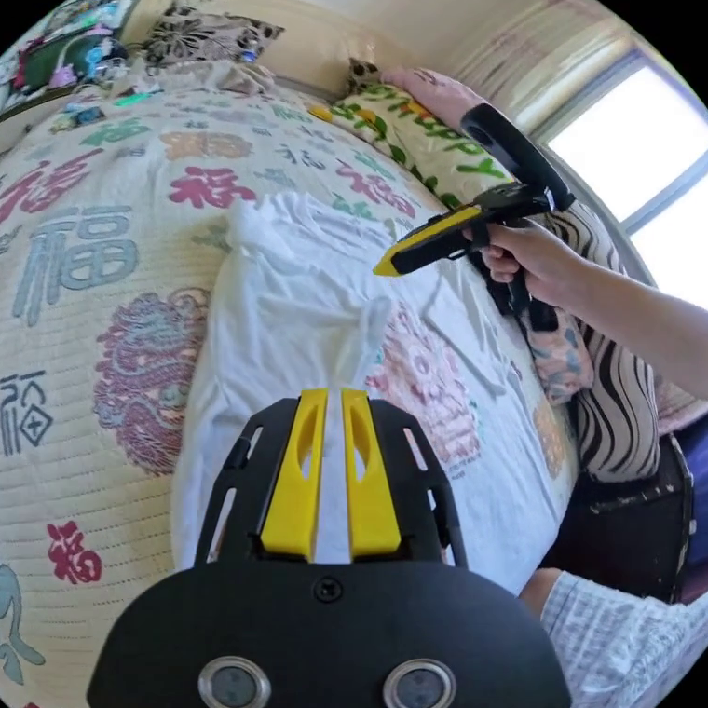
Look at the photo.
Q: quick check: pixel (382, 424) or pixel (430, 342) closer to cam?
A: Pixel (382, 424).
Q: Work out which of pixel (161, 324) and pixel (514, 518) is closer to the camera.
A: Pixel (161, 324).
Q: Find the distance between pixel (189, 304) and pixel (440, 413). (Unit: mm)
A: 284 mm.
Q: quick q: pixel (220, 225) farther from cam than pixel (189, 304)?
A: Yep.
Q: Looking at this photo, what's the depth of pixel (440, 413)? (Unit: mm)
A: 290 mm.
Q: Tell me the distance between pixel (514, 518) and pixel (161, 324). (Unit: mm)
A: 474 mm.
